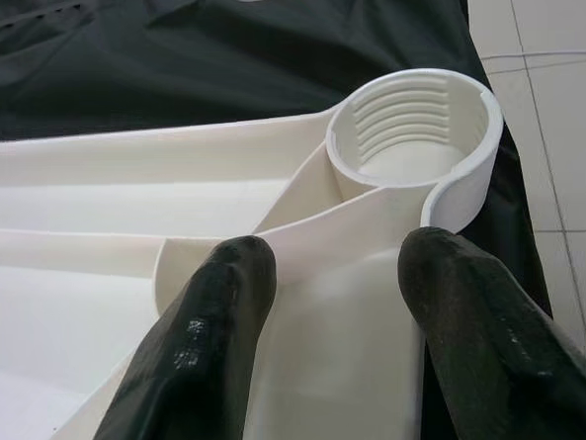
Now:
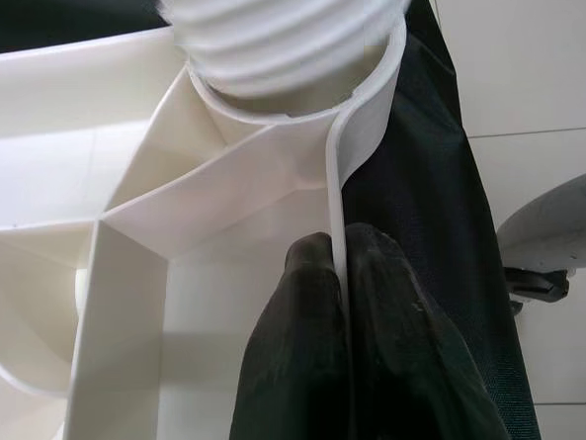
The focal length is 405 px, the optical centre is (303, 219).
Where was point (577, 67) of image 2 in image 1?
out of view
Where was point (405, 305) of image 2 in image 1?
on the gripper
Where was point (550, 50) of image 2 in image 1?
out of view
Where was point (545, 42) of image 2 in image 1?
out of view
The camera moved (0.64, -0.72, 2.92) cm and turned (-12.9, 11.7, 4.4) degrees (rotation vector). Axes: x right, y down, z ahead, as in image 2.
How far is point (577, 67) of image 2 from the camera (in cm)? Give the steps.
Match in image 1: out of view, so can't triangulate
Depth by eye ~ 82.8 cm
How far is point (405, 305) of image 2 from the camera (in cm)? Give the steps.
Match in image 1: it moves with the camera, so can't triangulate
Depth by eye ~ 5.7 cm
